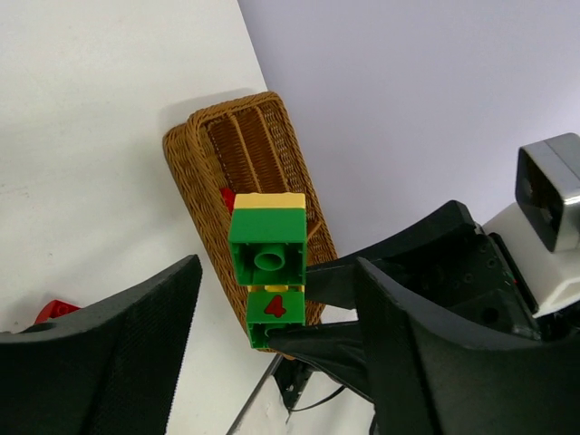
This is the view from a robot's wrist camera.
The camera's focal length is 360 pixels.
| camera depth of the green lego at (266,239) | 0.140 meters |
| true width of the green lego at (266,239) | 0.031 meters |
